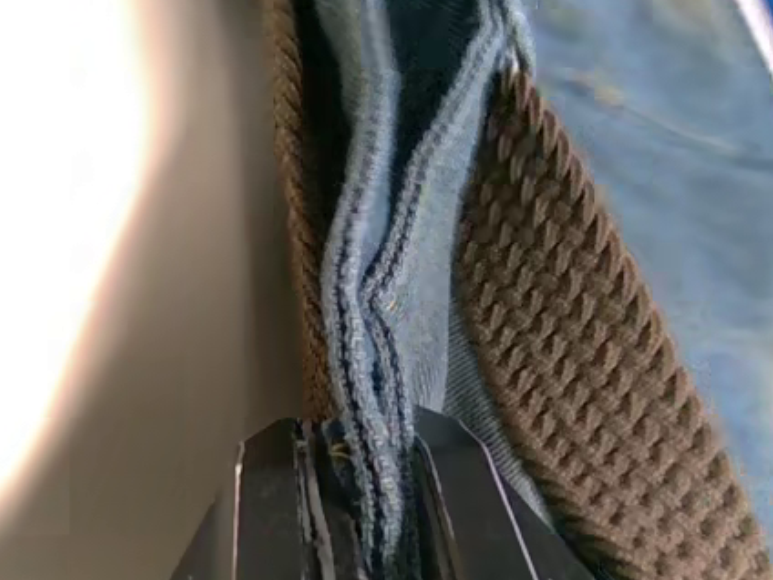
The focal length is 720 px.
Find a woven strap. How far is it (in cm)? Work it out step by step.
Position in the image: (604, 420)
Opposite edges: (543, 492), (706, 414)
Size in pixels = √((706 - 543)² + (492 - 414)²) = 181 px
Physical size ≈ 3.1 cm
Depth = focal length × physical size / size in pixels = 720 × 3.1 / 181 = 12.3 cm
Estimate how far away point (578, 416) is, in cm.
11.8
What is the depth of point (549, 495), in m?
0.11
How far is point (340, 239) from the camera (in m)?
0.08
